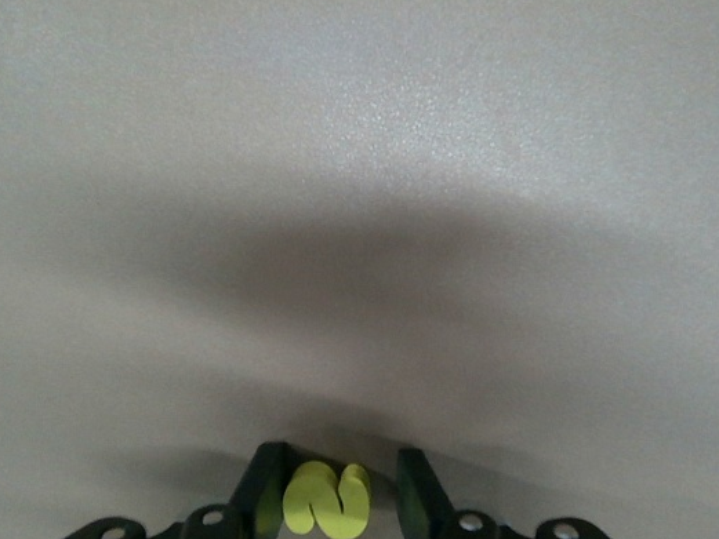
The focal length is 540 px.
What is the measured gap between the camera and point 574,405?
14.2 cm

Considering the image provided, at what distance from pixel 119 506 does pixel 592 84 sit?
0.176 metres

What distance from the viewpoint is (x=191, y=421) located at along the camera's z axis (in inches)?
6.01

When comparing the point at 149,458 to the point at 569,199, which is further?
the point at 149,458

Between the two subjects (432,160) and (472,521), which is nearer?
(472,521)

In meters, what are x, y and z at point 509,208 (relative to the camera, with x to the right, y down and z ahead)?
(0.039, -0.016, 0.136)

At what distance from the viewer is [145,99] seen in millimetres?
141

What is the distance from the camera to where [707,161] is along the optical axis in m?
0.130

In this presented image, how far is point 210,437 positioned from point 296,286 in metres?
0.051

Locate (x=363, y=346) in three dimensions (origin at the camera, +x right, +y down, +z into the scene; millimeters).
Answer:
(1, 21, 145)

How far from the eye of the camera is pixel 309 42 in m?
0.135

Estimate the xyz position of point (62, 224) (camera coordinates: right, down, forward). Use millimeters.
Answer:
(-80, -12, 148)

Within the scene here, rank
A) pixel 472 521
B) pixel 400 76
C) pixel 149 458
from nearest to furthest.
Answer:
pixel 472 521
pixel 400 76
pixel 149 458

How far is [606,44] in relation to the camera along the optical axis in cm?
12.8

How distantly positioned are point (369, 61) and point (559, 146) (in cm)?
5.2

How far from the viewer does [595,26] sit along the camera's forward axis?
0.128 meters

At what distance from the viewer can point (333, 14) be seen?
0.439 feet

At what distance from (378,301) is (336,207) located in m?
0.027

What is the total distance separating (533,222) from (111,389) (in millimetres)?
126

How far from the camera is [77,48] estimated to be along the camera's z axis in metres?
0.141

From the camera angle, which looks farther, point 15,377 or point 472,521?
point 15,377

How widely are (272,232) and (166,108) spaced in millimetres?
42

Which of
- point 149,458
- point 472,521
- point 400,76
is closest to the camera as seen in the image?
point 472,521
